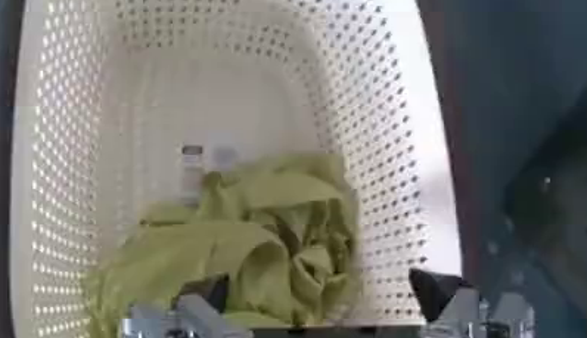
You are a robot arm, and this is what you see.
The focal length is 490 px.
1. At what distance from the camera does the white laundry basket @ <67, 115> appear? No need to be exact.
41 centimetres
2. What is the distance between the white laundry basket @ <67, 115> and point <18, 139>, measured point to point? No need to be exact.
14 centimetres
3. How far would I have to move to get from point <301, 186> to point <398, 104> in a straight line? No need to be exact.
12 centimetres
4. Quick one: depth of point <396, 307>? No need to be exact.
40 centimetres
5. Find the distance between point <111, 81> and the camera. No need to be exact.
51 centimetres
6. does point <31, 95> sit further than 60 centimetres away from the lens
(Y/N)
N
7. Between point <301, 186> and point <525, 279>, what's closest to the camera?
point <301, 186>
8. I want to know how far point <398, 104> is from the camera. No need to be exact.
40 centimetres
